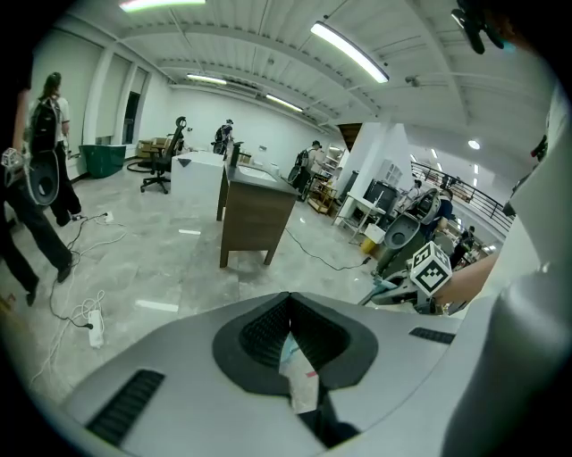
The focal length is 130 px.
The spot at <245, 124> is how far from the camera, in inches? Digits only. 153.7
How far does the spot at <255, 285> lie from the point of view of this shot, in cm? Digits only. 101.8
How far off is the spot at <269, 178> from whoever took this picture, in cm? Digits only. 98.0
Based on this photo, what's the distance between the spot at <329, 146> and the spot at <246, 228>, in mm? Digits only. 5932
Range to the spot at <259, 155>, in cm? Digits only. 466.9
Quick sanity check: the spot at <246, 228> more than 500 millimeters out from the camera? yes
